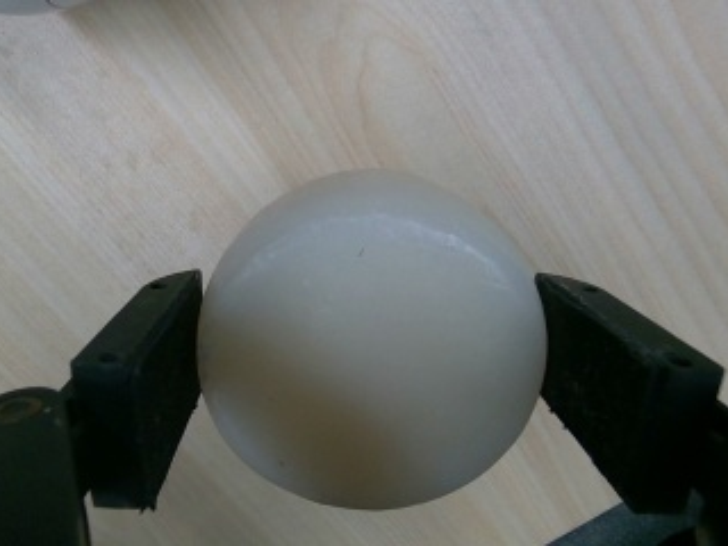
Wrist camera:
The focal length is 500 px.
depth of pixel (212, 121) - 6.4 inches.
depth of pixel (726, 123) - 7.1 inches.
pixel (114, 214) camera range - 6.6 inches.
pixel (117, 433) z-depth - 2.5 inches.
distance from camera to pixel (599, 481) - 8.7 inches.
pixel (210, 353) depth estimate - 3.1 inches.
